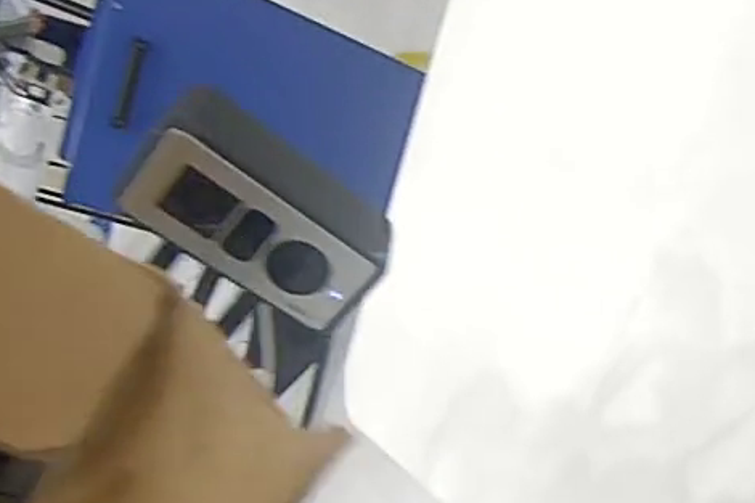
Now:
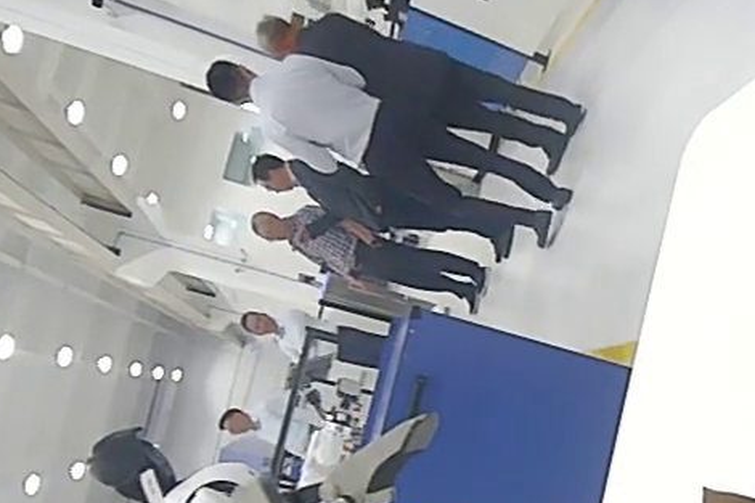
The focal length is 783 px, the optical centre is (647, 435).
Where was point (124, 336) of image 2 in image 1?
out of view
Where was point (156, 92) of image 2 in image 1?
out of view
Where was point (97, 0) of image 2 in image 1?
out of view
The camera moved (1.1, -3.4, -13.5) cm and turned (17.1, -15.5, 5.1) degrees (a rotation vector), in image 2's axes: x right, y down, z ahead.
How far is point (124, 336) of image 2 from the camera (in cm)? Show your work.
Match in image 1: out of view, so can't triangulate
Depth ≈ 593.5 cm
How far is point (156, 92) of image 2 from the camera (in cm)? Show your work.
Match in image 1: out of view, so can't triangulate
Depth ≈ 551.3 cm
